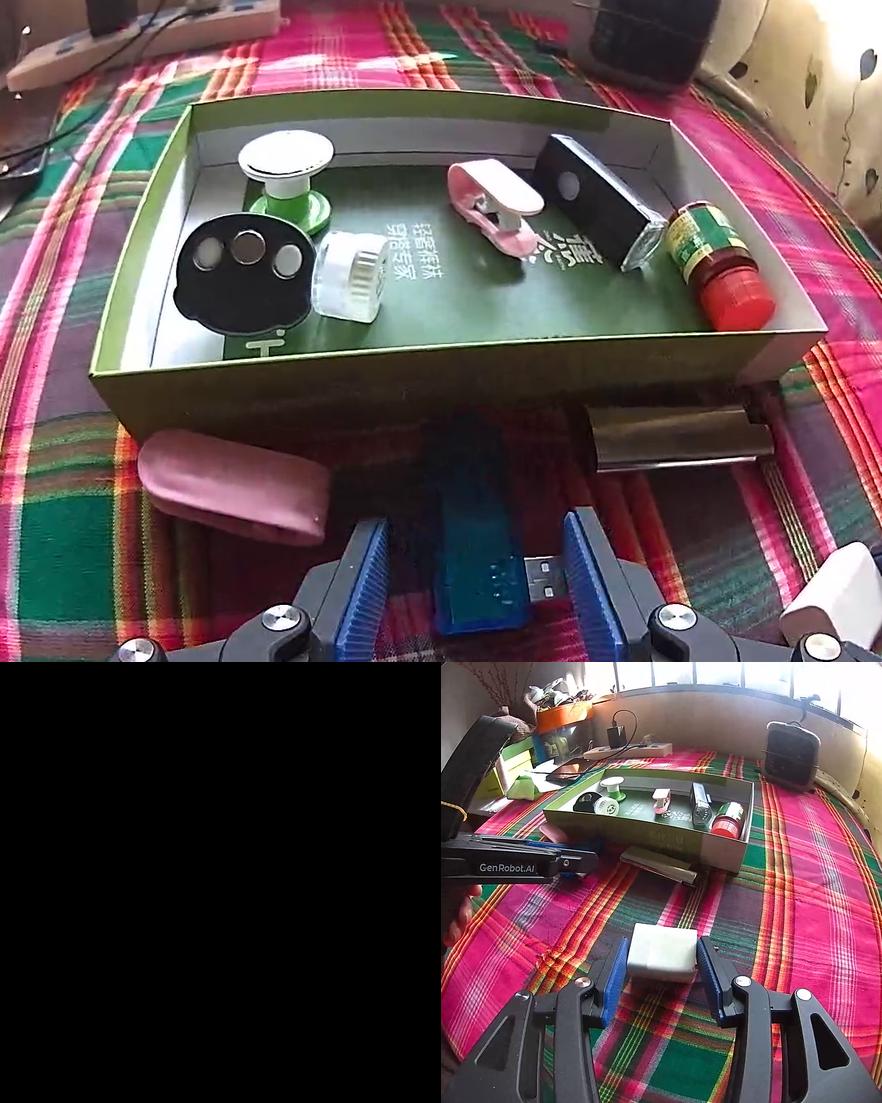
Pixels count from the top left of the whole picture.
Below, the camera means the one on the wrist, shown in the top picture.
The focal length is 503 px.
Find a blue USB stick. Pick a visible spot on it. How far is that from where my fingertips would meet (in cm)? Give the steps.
Where the fingertips would meet: at (474, 523), depth ≈ 13.1 cm
Blue USB stick: at (478, 556), depth ≈ 11.9 cm
Forward = object depth − fingertip depth = 11.9 − 13.1 = -1.2 cm
Right of the fingertips ≈ 0.1 cm
Down from the fingertips ≈ 0.5 cm
Distance = √(forward² + right² + down²) = √((-1.2)² + 0.1² + 0.5²) = 1.3 cm
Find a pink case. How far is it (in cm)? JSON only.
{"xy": [233, 486], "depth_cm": 10.3}
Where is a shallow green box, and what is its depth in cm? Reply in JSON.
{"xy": [348, 380], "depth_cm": 11.9}
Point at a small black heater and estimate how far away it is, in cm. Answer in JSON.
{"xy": [653, 22], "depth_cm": 30.1}
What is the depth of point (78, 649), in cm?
8.9
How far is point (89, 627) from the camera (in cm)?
9.4
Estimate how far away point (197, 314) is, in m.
0.136
